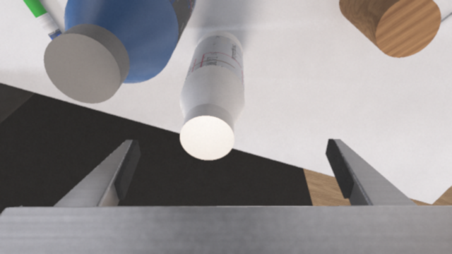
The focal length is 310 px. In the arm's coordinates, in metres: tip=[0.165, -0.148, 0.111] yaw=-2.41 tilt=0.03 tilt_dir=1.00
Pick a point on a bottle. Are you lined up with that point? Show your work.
Bottle: pixel (212, 96)
Going straight down, the gripper lands at: (235, 23)
Offset right in the picture ≈ -0.012 m
Offset up in the picture ≈ -0.012 m
Picture right, in the arm's axes = (cos(yaw), sin(yaw)) = (cos(-2.41), sin(-2.41)) = (-0.744, -0.668)
Picture up, in the arm's axes = (-sin(yaw), cos(yaw)) = (0.668, -0.744)
Move = offset right × picture right + offset up × picture up = -0.012 × (-0.744, -0.668) + (-0.012) × (0.668, -0.744) = (0.001, 0.017) m
New position = tip + move = (0.165, -0.148) + (0.001, 0.017) = (0.166, -0.131) m
Distance to move = √(0.001² + 0.017²) = 0.017 m
Lined up (within 0.02 m)? 0.017 < 0.02, so yes
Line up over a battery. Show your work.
Battery: pixel (43, 17)
Going straight down, the gripper lands at: (235, 23)
Offset right in the picture ≈ -0.158 m
Offset up in the picture ≈ 0.006 m
Picture right, in the arm's axes = (cos(yaw), sin(yaw)) = (cos(-2.41), sin(-2.41)) = (-0.744, -0.668)
Picture up, in the arm's axes = (-sin(yaw), cos(yaw)) = (0.668, -0.744)
Move = offset right × picture right + offset up × picture up = -0.158 × (-0.744, -0.668) + 0.006 × (0.668, -0.744) = (0.122, 0.101) m
New position = tip + move = (0.165, -0.148) + (0.122, 0.101) = (0.287, -0.047) m
Distance to move = √(0.122² + 0.101²) = 0.158 m
Lined up to begin with (within 0.02 m)? 0.158 ≥ 0.02, so no
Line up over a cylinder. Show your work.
Cylinder: pixel (395, 23)
Going straight down, the gripper lands at: (235, 23)
Offset right in the picture ≈ 0.094 m
Offset up in the picture ≈ 0.022 m
Picture right, in the arm's axes = (cos(yaw), sin(yaw)) = (cos(-2.41), sin(-2.41)) = (-0.744, -0.668)
Picture up, in the arm's axes = (-sin(yaw), cos(yaw)) = (0.668, -0.744)
Move = offset right × picture right + offset up × picture up = 0.094 × (-0.744, -0.668) + 0.022 × (0.668, -0.744) = (-0.055, -0.079) m
New position = tip + move = (0.165, -0.148) + (-0.055, -0.079) = (0.110, -0.227) m
Distance to move = √((-0.055)² + (-0.079)²) = 0.096 m
Lined up to begin with (within 0.02 m)? 0.096 ≥ 0.02, so no
